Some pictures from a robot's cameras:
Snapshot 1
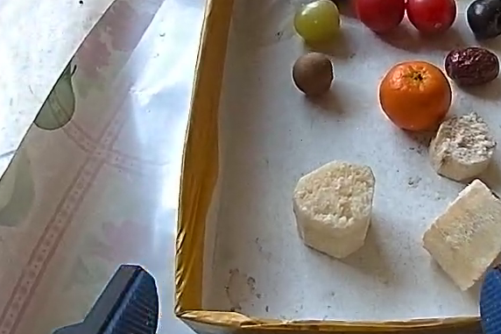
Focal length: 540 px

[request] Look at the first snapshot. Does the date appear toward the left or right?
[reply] Right.
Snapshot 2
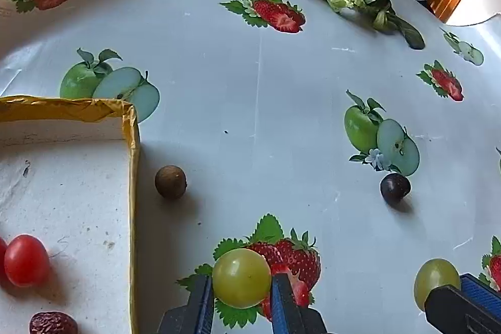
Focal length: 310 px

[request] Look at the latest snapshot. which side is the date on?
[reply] Left.
